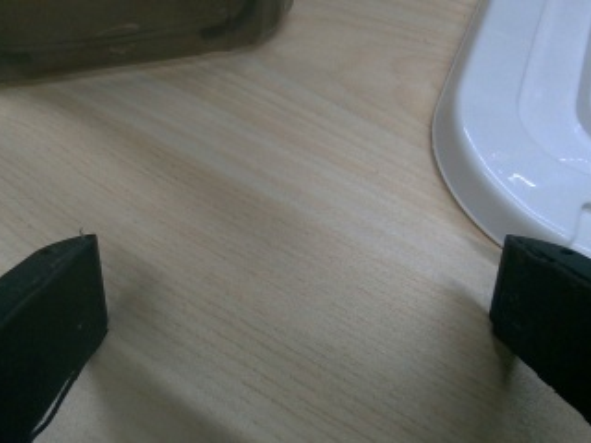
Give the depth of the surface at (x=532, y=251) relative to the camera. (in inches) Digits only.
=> 3.0
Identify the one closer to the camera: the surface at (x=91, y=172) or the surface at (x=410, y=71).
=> surface at (x=91, y=172)
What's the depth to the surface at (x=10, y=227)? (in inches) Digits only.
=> 4.0
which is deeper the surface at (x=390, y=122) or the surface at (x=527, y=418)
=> surface at (x=390, y=122)
